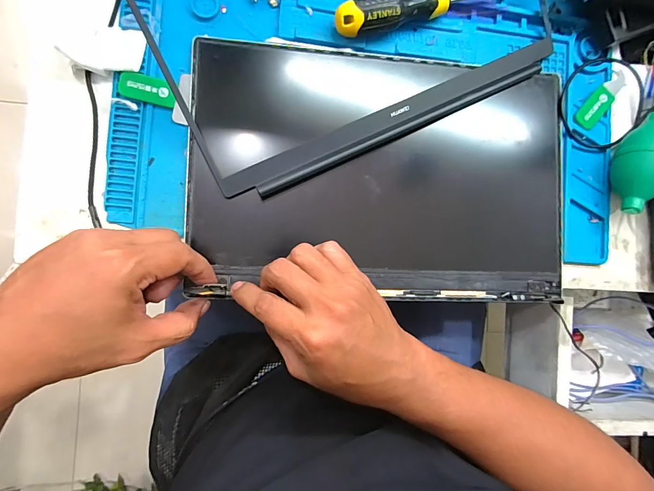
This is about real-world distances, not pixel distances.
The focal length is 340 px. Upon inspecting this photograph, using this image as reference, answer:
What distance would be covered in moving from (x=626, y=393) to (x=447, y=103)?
435mm

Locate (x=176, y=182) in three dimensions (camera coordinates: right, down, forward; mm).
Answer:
(-132, -55, 301)

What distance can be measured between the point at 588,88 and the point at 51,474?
146.1cm

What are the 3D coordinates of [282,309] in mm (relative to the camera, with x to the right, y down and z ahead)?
(-32, 45, 244)

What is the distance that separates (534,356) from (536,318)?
4.5cm

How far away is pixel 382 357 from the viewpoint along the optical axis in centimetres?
25.2

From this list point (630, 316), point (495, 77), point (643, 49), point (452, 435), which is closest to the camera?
point (452, 435)

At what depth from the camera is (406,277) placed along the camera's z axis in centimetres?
31.5

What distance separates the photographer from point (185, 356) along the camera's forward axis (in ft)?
1.617

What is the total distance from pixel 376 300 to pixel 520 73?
0.272m

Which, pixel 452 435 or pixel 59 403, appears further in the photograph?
pixel 59 403

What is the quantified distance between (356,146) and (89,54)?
0.235 meters

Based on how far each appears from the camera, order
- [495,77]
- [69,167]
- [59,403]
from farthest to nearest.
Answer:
[59,403] > [495,77] > [69,167]

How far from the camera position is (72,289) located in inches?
7.73

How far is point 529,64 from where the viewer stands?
34.2 centimetres

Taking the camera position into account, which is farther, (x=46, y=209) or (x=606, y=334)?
(x=606, y=334)

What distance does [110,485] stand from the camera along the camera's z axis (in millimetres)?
980

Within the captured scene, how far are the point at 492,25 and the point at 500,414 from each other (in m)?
0.366

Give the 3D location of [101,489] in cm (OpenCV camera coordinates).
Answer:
(-64.2, 69.3, 97.5)

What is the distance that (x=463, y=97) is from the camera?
0.323 metres

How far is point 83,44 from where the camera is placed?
0.283 meters

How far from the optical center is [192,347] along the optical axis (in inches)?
19.67

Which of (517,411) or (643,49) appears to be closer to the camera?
(517,411)
